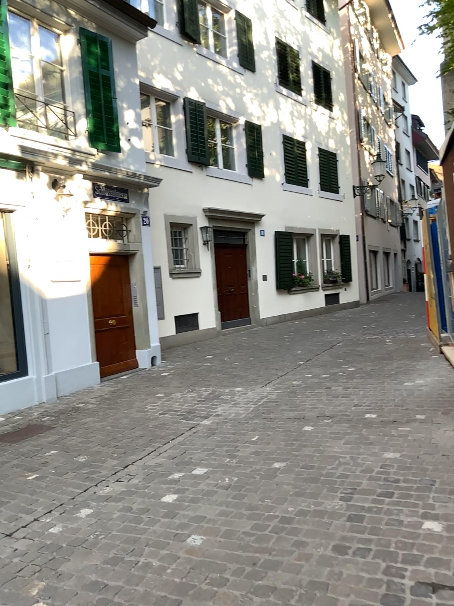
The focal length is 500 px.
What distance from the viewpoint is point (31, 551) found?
2.69 meters

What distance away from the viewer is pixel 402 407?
4.61 m

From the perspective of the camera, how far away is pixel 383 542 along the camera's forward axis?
242 cm

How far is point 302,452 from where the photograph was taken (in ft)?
12.3

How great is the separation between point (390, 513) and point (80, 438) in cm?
301

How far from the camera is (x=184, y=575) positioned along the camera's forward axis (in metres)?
2.32

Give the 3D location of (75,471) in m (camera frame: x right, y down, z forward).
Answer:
(-1.15, 1.33, 3.85)

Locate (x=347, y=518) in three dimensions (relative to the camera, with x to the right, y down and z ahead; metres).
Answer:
(0.65, 1.18, 2.69)

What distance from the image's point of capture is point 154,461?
153 inches

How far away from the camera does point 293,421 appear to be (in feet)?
14.9

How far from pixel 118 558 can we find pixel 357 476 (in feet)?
5.10

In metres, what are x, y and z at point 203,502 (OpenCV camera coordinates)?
(-0.14, 1.26, 3.09)

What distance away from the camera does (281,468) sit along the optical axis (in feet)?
11.4

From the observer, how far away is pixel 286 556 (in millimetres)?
2395
